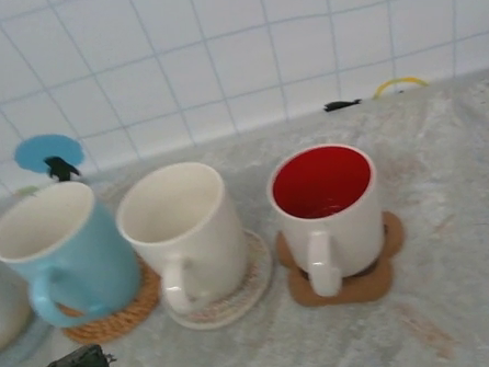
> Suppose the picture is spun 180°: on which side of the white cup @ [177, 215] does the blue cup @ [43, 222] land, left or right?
right
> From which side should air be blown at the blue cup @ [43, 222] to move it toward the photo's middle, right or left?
left
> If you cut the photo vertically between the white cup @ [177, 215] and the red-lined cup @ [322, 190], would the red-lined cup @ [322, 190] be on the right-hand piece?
yes
